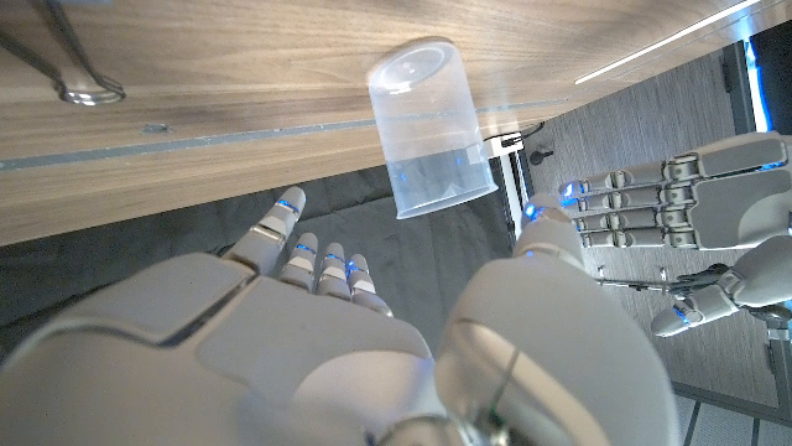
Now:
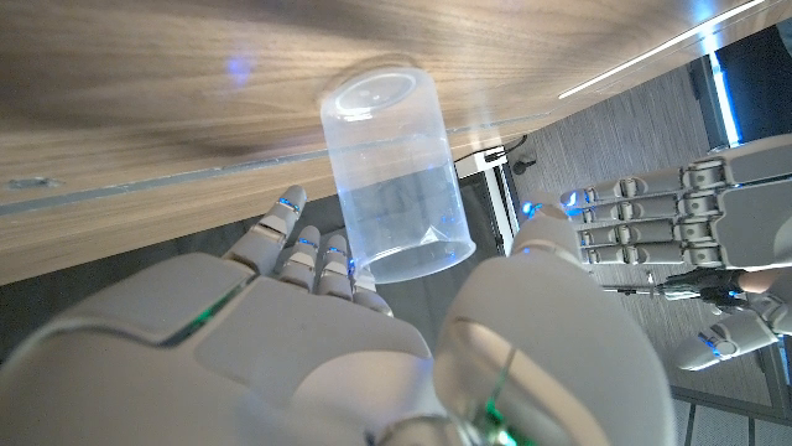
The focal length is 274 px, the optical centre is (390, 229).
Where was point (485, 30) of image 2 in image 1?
[506, 18]
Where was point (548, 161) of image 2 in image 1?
[566, 152]
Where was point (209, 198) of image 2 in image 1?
[259, 160]
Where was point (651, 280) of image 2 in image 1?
[664, 277]
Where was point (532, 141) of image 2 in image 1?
[551, 130]
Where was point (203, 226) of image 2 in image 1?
[243, 190]
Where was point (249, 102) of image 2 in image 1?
[319, 71]
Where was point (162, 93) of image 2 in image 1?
[267, 60]
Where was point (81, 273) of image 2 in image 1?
[137, 226]
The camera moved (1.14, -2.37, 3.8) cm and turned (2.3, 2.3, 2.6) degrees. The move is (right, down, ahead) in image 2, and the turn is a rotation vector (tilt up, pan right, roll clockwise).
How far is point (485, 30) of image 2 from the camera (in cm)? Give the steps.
Match in image 1: (506, 18)
Lens distortion: small, but non-square pixels can throw off triangulation
Estimated depth ≈ 13.5 cm
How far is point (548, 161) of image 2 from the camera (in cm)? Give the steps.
Match in image 1: (566, 152)
Lens distortion: small
With the camera's turn undone = (566, 152) rotated by (-2.3, -2.3, -2.6) degrees = (546, 158)
Disparity in y = 158 − 161 = -3 px, too small to triangulate
Estimated depth ≈ 165.5 cm
